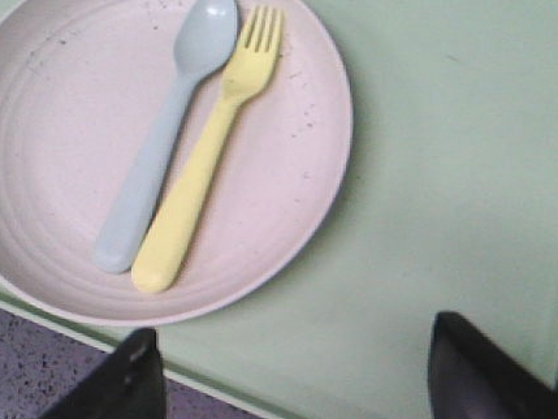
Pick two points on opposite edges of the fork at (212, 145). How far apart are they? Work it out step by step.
True span: about 15.9 cm
Edge pixels: (145, 291), (276, 9)
Span in the image = sqrt((276 - 145)^2 + (291 - 9)^2) = 311 px
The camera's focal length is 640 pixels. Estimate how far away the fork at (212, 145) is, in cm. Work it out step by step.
Depth = focal length * true span / span in the image = 640 * 15.9 / 311 = 32.7 cm
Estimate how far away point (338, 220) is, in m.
0.31
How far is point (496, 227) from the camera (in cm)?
30.7
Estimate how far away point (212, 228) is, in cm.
30.9
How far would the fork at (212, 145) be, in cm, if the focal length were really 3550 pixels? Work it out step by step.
Depth = focal length * true span / span in the image = 3550 * 15.9 / 311 = 181.5 cm
